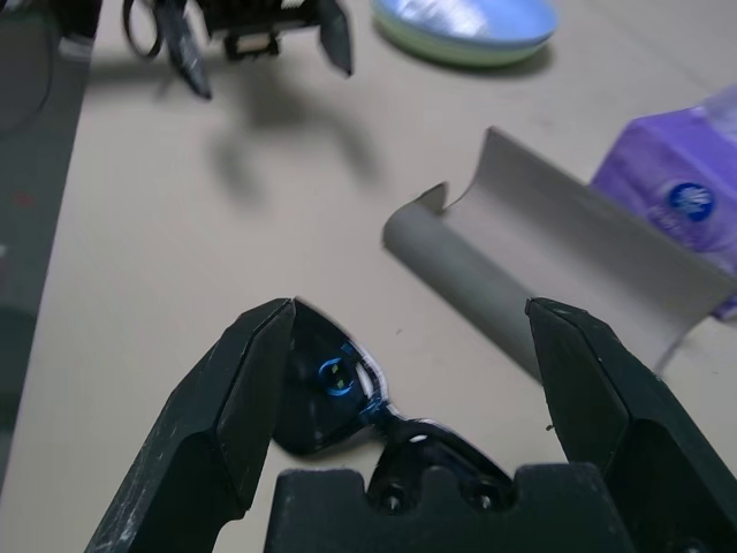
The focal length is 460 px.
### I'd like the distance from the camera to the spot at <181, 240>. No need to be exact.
That's 0.25 meters.

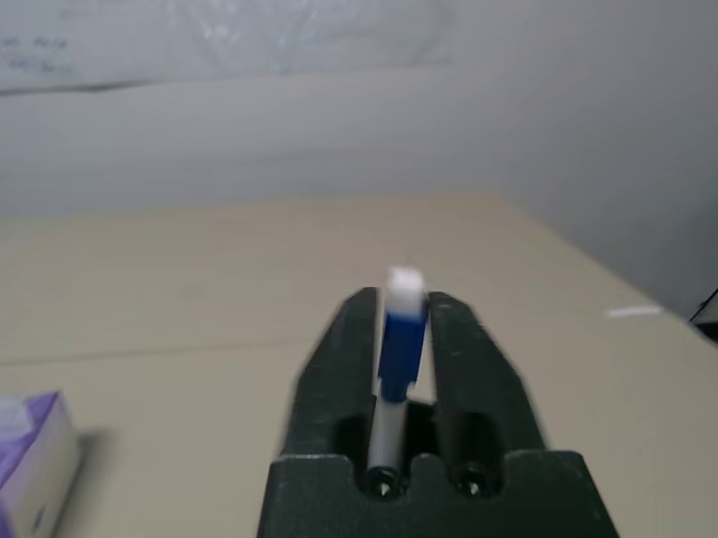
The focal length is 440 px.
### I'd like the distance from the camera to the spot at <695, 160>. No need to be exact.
That's 1.36 meters.

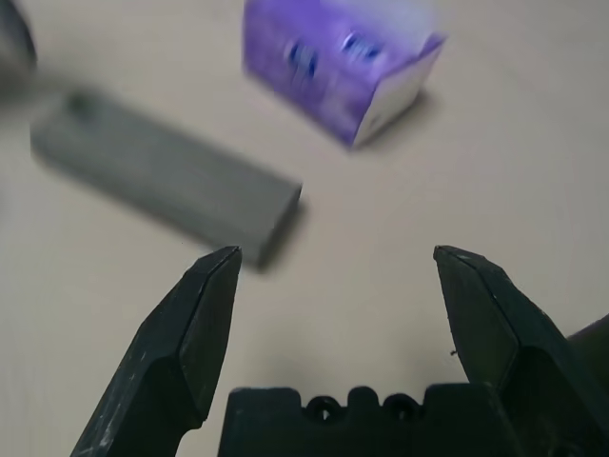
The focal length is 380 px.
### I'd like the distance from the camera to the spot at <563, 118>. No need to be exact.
That's 0.36 meters.

